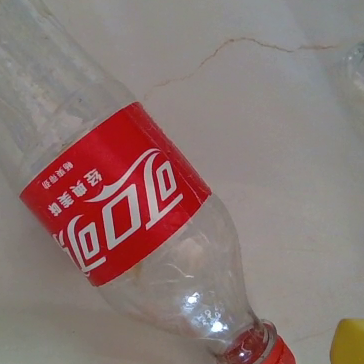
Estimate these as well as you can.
[INFO] distance, fingertips to the red-labelled bottle located at x=117, y=195 (m): 0.053
